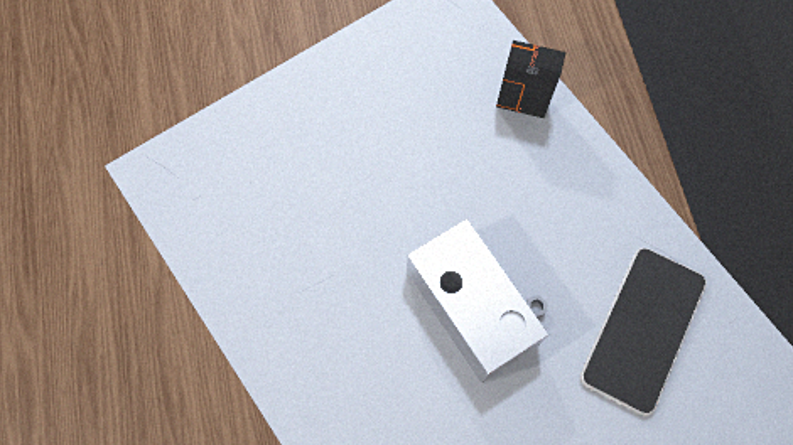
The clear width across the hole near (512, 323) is 24 millimetres.
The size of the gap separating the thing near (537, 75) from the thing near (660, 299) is 170 millimetres.
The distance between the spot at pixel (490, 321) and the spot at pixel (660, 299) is 181 millimetres.
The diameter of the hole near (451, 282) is 22 millimetres.
